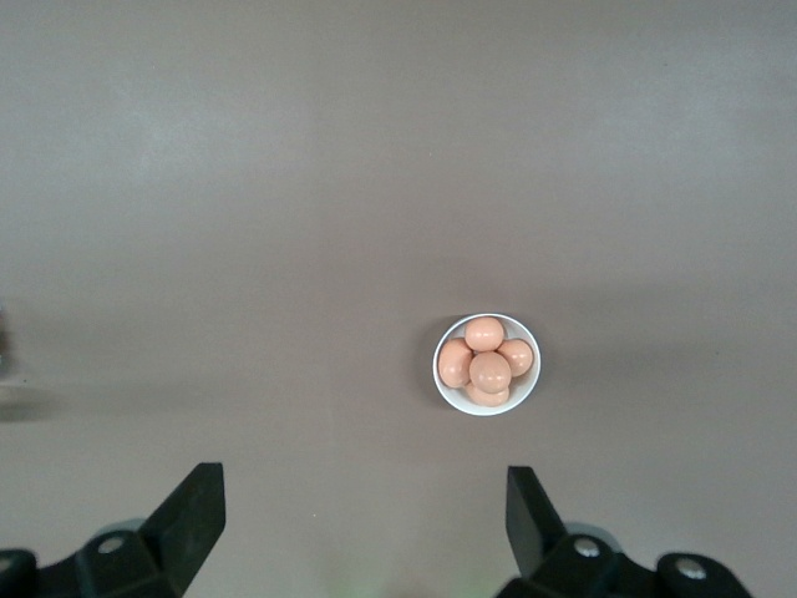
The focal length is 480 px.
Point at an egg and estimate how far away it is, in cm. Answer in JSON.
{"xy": [455, 358], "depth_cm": 52.8}
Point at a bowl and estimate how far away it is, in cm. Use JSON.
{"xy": [521, 386], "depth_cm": 54.0}
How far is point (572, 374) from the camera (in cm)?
57.9
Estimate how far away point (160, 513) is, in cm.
11.9
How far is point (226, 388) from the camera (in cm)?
58.0
